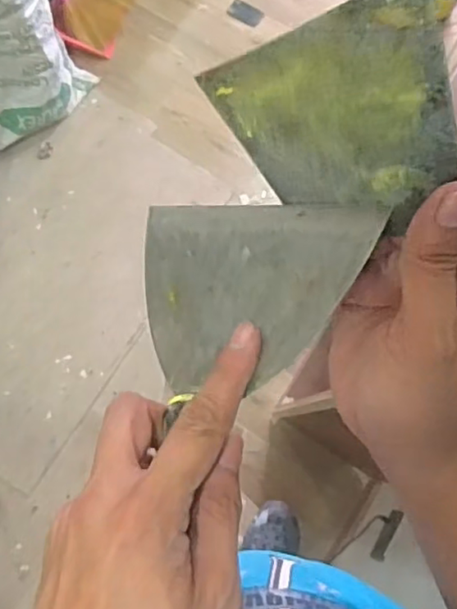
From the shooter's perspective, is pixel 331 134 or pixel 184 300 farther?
pixel 184 300

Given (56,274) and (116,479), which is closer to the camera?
(116,479)

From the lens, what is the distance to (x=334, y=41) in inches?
8.98

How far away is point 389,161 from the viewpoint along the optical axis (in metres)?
0.247

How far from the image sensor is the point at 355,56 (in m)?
0.228

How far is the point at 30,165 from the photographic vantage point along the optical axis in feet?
6.011

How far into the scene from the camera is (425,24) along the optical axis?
0.207 meters

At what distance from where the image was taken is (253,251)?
295mm

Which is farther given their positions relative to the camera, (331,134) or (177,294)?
(177,294)

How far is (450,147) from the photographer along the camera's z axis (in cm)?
23.0

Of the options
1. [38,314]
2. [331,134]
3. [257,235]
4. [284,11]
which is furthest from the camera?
[284,11]

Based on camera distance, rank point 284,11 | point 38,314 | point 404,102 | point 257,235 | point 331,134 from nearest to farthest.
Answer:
point 404,102
point 331,134
point 257,235
point 38,314
point 284,11

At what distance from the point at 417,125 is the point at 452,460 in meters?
0.142

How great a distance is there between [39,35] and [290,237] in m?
1.566

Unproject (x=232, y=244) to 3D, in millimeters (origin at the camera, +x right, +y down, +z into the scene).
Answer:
(2, -31, 305)

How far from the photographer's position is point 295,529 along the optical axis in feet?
4.492

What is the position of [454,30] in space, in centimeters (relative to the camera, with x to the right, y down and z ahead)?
(75.4, -92.5, 206.4)

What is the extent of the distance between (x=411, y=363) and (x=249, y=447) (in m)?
1.549

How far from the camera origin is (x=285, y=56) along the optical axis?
9.56 inches

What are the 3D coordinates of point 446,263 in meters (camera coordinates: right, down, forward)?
(0.083, -0.016, 0.241)

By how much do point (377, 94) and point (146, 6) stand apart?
6.487ft

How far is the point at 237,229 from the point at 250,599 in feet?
0.717

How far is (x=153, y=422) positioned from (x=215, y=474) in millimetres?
38
